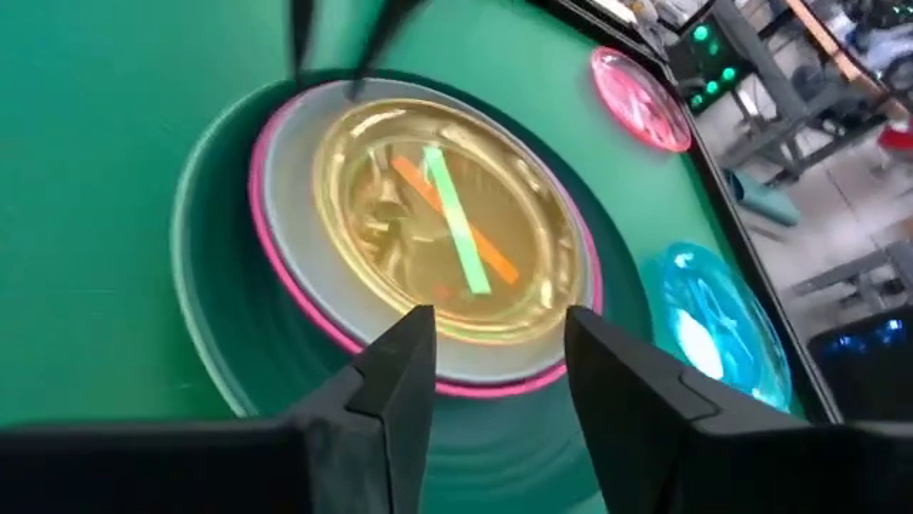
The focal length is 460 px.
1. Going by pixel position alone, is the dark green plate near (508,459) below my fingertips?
yes
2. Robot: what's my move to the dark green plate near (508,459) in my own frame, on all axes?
right 0.4 inches, down 3.3 inches, forward 1.8 inches
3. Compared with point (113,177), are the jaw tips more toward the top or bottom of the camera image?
bottom
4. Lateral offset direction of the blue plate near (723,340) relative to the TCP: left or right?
right
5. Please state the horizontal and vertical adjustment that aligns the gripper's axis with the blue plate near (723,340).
right 8.3 inches, down 5.6 inches
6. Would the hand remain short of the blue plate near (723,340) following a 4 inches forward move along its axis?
yes
